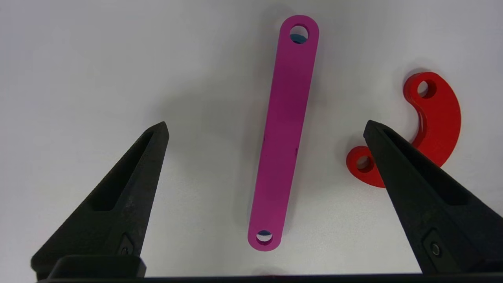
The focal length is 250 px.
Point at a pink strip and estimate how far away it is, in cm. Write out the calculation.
Pixel: (296, 55)
Opposite edges: (265, 250), (302, 15)
Size in the image = √((302 − 265)² + (250 − 15)²) = 238 px
Physical size ≈ 13.1 cm
Depth = focal length × physical size / size in the image = 250 × 13.1 / 238 = 13.8 cm
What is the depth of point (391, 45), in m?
0.140
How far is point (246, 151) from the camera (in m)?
0.153
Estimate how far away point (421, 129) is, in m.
0.144
